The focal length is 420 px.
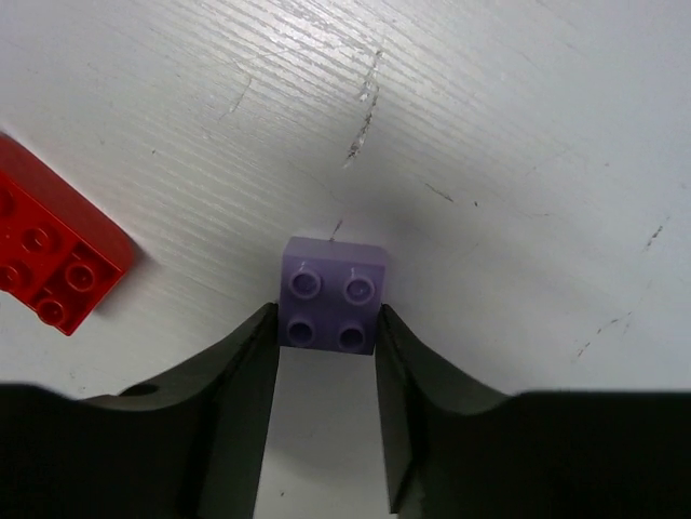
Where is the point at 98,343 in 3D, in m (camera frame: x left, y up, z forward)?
(0.092, -0.029, 0.156)

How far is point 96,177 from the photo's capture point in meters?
0.137

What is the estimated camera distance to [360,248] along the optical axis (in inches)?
5.52

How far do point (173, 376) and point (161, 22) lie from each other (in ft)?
0.339

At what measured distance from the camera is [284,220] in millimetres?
141

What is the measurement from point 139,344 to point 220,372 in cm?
8.7

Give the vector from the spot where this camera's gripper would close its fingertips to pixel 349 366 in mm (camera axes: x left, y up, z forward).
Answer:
(-8, -21, 9)

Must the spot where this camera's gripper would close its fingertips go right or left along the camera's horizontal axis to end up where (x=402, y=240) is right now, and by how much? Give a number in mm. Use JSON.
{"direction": "right", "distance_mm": 25}

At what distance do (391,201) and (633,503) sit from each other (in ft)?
0.382

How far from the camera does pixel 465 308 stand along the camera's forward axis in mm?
151

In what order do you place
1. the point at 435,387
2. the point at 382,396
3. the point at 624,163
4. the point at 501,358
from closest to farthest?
the point at 435,387, the point at 382,396, the point at 624,163, the point at 501,358

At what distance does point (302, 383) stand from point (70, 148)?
0.369 feet

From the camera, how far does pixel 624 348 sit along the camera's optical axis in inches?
6.15

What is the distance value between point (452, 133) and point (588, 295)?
7.6 cm

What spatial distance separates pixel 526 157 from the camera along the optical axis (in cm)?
13.5

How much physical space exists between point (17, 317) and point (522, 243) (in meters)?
0.182

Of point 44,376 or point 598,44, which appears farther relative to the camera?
point 44,376

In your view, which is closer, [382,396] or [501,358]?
[382,396]

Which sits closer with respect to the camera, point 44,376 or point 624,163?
point 624,163

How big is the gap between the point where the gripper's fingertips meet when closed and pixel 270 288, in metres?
0.022

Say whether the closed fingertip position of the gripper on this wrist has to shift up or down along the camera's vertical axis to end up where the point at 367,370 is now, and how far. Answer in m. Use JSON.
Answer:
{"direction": "down", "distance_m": 0.023}

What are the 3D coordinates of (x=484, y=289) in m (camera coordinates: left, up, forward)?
(-0.049, -0.008, 0.149)

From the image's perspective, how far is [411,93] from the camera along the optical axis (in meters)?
0.129

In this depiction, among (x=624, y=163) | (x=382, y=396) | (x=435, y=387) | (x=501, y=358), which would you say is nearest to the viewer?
(x=435, y=387)

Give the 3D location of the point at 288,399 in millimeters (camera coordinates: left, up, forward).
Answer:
(22, -52, 164)

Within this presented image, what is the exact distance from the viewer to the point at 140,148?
134 millimetres

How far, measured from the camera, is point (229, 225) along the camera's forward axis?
142 millimetres
